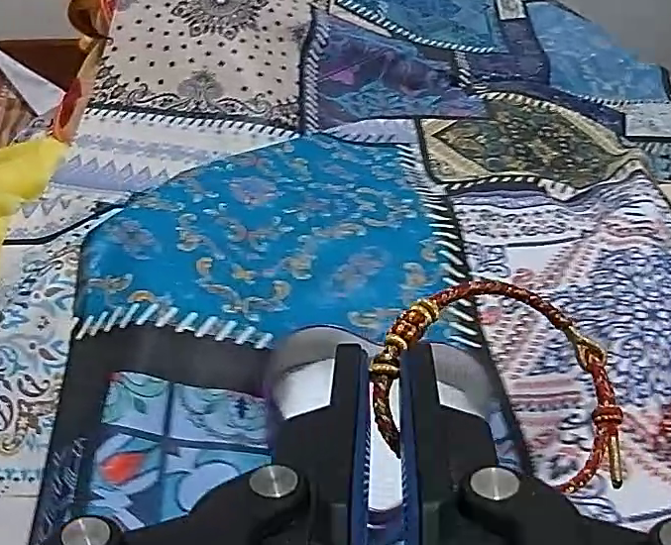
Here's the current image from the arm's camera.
Estimate the camera's range to the spot at pixel x=395, y=129. I need it in millimeters. Format: JSON
=> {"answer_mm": 540}
Can you tell how far the spot at pixel x=300, y=247 is from the camera (millimeters)? Format: JSON
=> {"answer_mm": 366}
What's nearer the camera in this picture, the spot at pixel x=1, y=273 or the spot at pixel x=404, y=62? Format: JSON
=> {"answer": "spot at pixel x=1, y=273"}
